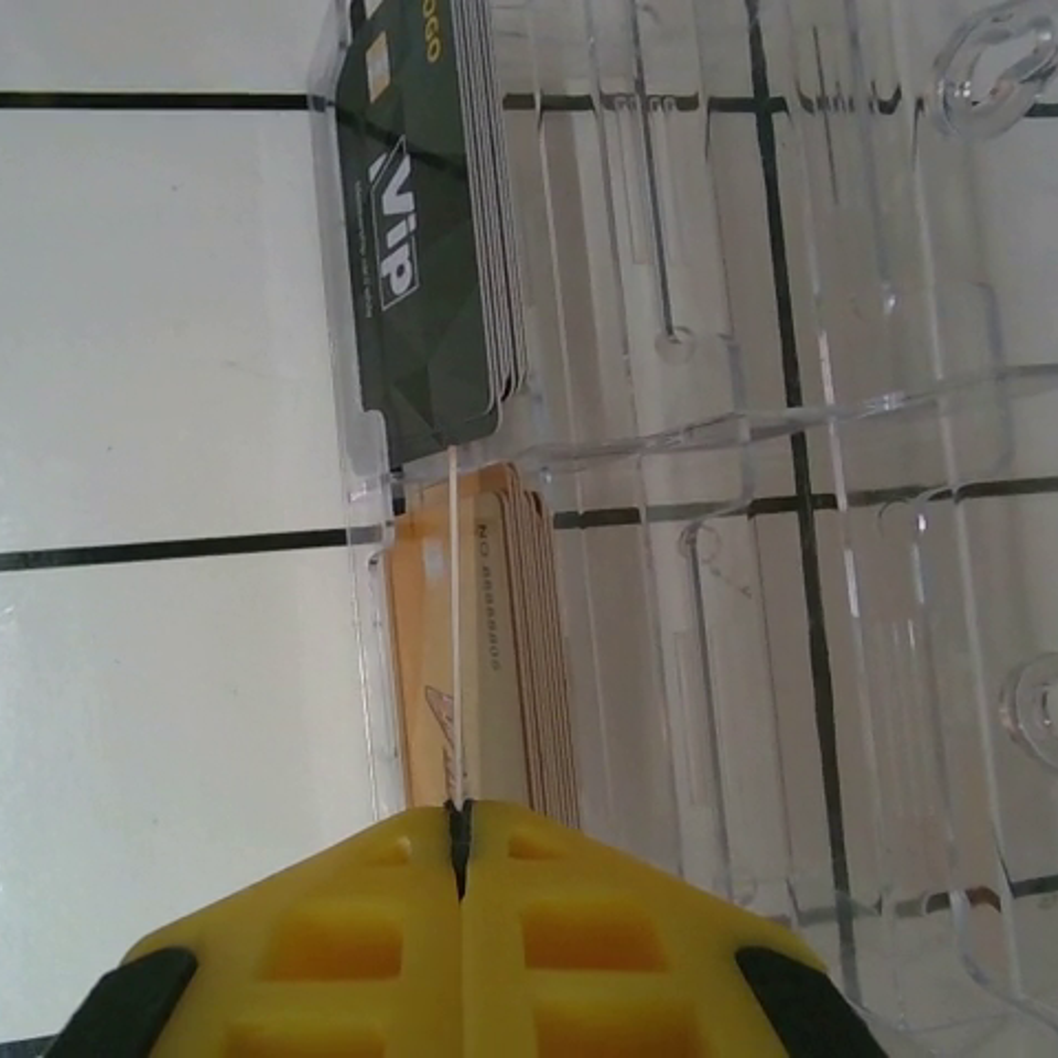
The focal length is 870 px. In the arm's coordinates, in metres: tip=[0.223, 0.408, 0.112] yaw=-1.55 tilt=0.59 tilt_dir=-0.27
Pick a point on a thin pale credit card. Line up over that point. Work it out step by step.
Thin pale credit card: pixel (455, 662)
Spot straight below the gripper: (371, 744)
Offset right in the picture ≈ 0.008 m
Offset up in the picture ≈ 0.020 m
Picture right, in the arm's axes = (cos(yaw), sin(yaw)) = (cos(-1.55), sin(-1.55)) = (0.021, -1.000)
Picture up, in the arm's axes = (-sin(yaw), cos(yaw)) = (1.000, 0.021)
Move = offset right × picture right + offset up × picture up = 0.008 × (0.021, -1.000) + 0.020 × (1.000, 0.021) = (0.020, -0.008) m
New position = tip + move = (0.223, 0.408) + (0.020, -0.008) = (0.243, 0.400) m
Distance to move = √(0.020² + (-0.008)²) = 0.022 m
Lined up to begin with (within 0.02 m)? 0.022 ≥ 0.02, so no
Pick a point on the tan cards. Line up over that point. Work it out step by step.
Tan cards: pixel (514, 640)
Spot straight below the gripper: (371, 744)
Offset right in the picture ≈ 0.017 m
Offset up in the picture ≈ 0.023 m
Picture right, in the arm's axes = (cos(yaw), sin(yaw)) = (cos(-1.55), sin(-1.55)) = (0.021, -1.000)
Picture up, in the arm's axes = (-sin(yaw), cos(yaw)) = (1.000, 0.021)
Move = offset right × picture right + offset up × picture up = 0.017 × (0.021, -1.000) + 0.023 × (1.000, 0.021) = (0.023, -0.017) m
New position = tip + move = (0.223, 0.408) + (0.023, -0.017) = (0.246, 0.391) m
Distance to move = √(0.023² + (-0.017)²) = 0.029 m
Lined up to begin with (within 0.02 m)? 0.029 ≥ 0.02, so no
